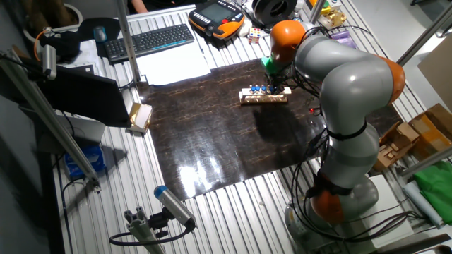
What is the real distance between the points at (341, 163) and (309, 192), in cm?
16.1
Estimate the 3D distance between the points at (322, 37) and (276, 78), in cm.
38.0
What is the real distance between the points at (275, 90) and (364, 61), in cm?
63.6
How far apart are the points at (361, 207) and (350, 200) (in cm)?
5.5
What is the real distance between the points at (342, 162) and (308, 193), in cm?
17.1
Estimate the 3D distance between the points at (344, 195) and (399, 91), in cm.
32.7
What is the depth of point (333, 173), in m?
0.925
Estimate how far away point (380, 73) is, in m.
0.767
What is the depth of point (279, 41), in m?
1.083
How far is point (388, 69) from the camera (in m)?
0.777
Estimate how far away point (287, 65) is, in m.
1.203
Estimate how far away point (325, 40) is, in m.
0.939
